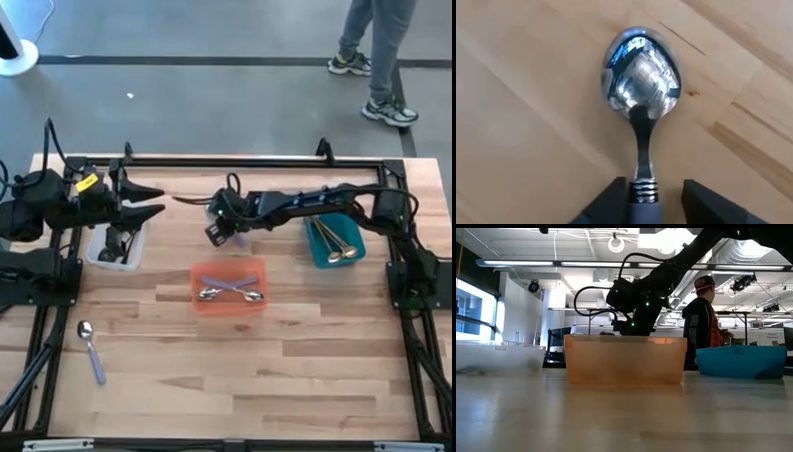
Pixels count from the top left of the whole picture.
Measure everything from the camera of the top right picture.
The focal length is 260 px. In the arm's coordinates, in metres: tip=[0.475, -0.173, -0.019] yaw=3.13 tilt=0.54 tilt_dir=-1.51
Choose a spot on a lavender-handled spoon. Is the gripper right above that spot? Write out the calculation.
Lavender-handled spoon: pixel (640, 79)
Going straight down, the gripper lands at: (662, 188)
Offset right in the image ≈ -0.008 m
Offset up in the image ≈ 0.034 m
Image right, in the arm's axes = (cos(yaw), sin(yaw)) = (cos(3.13), sin(3.13)) = (-1.000, 0.012)
Image up, in the arm's axes = (-sin(yaw), cos(yaw)) = (-0.012, -1.000)
Move = offset right × image right + offset up × image up = -0.008 × (-1.000, 0.012) + 0.034 × (-0.012, -1.000) = (0.008, -0.034) m
New position = tip + move = (0.475, -0.173) + (0.008, -0.034) = (0.483, -0.207) m
Distance to move = √(0.008² + (-0.034)²) = 0.035 m
Lined up (within 0.02 m)? 0.035 ≥ 0.02, so no
